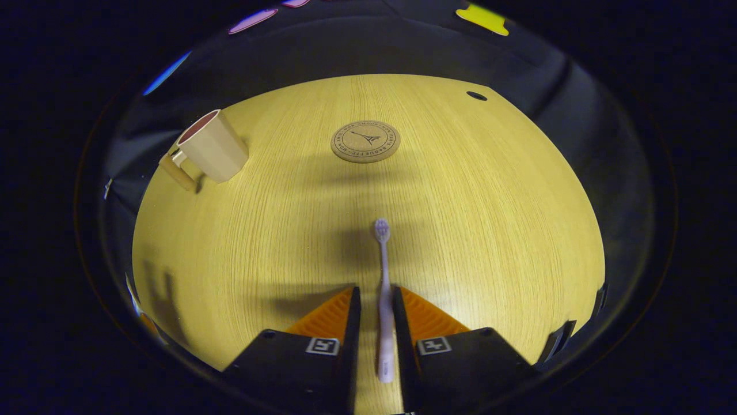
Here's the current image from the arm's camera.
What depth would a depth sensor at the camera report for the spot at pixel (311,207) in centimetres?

19.1 cm

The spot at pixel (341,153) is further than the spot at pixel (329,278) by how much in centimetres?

6.8 cm

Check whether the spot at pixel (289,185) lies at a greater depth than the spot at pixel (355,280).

yes

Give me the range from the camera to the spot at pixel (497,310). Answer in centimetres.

13.1 cm

